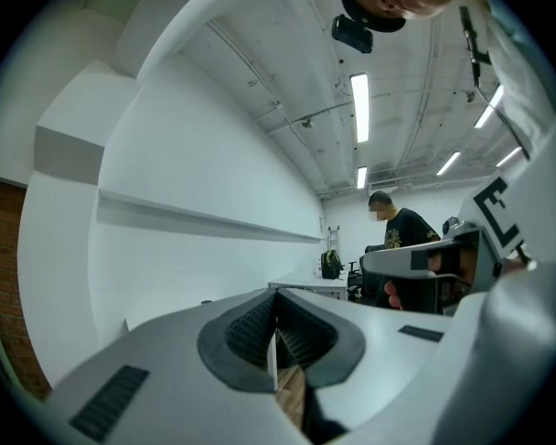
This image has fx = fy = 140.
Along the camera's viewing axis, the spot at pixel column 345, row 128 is 213.2 cm out.
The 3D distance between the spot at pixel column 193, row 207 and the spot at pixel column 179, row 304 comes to 72.9 cm.
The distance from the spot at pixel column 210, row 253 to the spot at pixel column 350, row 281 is 267.6 cm.
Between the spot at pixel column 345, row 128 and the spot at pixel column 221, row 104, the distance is 214.2 cm.
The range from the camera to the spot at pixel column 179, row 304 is 80.2 cm.
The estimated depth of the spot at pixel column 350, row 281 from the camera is 252.9 cm.
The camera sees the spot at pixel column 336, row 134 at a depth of 226.1 cm.
